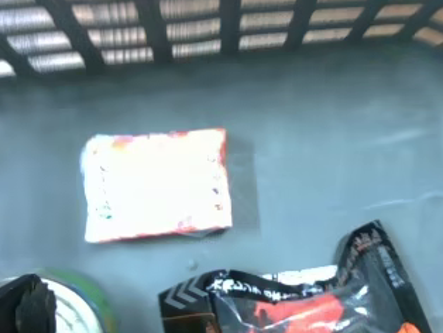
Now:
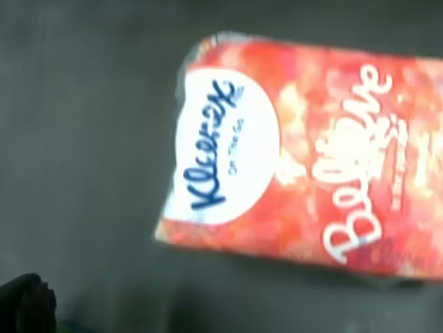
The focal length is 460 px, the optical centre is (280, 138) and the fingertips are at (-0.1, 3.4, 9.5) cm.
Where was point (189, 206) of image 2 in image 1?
[100, 223]
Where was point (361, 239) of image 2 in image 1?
[178, 217]
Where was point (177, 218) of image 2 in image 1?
[95, 229]
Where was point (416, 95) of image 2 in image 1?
[190, 150]
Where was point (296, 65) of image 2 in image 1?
[135, 147]
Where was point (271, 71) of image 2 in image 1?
[124, 152]
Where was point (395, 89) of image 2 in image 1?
[181, 149]
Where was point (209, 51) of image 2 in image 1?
[94, 147]
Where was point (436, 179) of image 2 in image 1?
[206, 185]
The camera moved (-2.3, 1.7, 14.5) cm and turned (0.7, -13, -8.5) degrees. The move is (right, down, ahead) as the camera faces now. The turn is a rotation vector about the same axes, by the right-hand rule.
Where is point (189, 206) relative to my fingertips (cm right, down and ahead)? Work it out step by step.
Match in image 1: (100, 223)
Lens distortion: small, but there's too little parallax to triangulate reliably
Depth ≈ 10.3 cm
Right of the camera = (x - centre x) × depth / focal length = (189 - 280) × 10.3 / 460 = -2.0 cm
Down from the camera = (y - centre y) × depth / focal length = (206 - 138) × 10.3 / 460 = 1.5 cm
From the fingertips = (right, down, depth) - fingertips = (-2.0, 1.5, 10.3) - (-0.1, 3.4, 9.5) = (-1.9, -1.9, 0.8) cm
Is that point where the fingertips would close? maybe
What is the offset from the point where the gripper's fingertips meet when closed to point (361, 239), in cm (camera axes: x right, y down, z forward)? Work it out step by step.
Match in image 1: (178, 217)
Lens distortion: small
Corrected for the turn = (178, 217) rotated by (-0.7, 13, 8.5) degrees = (273, 213)
Disparity in x = 273 - 361 = -88 px
Pixels from centre = 273 - 280 = -7 px
Depth = (focal length × move right - pixels from centre × move ahead) / disparity = (460 × (-2.3) - (-7) × 14.5) / (-88) = (-1058 - (-101.5)) / (-88) = -956.5 / (-88) = 10.9 cm
Right of the camera = (x - centre x) × depth / focal length = (361 - 280) × 10.9 / 460 = 1.9 cm
Down from the camera = (y - centre y) × depth / focal length = (239 - 138) × 10.9 / 460 = 2.4 cm
From the fingertips = (right, down, depth) - fingertips = (1.9, 2.4, 10.9) - (-0.1, 3.4, 9.5) = (2.0, -1.0, 1.4) cm
Is that point where the fingertips would close? no
